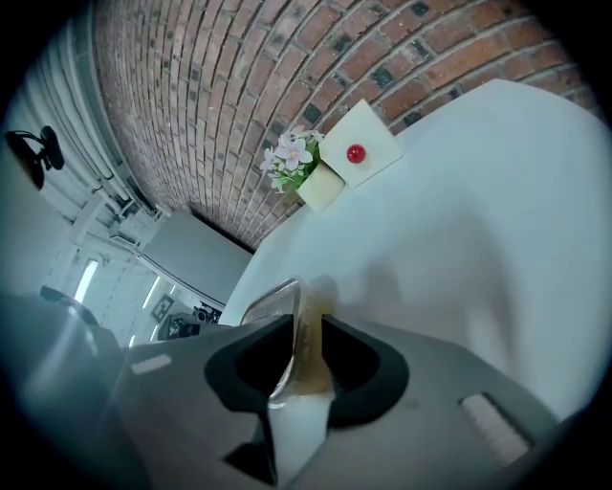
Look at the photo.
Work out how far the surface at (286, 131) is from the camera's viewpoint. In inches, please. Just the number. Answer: 13.7
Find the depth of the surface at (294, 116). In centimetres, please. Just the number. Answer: 30.4
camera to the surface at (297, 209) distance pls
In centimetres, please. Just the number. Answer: 62.8
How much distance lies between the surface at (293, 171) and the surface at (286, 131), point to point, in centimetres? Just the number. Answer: 20.0
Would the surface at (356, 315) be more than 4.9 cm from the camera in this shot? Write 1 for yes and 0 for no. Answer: 1
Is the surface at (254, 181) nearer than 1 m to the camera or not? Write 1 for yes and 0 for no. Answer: 1
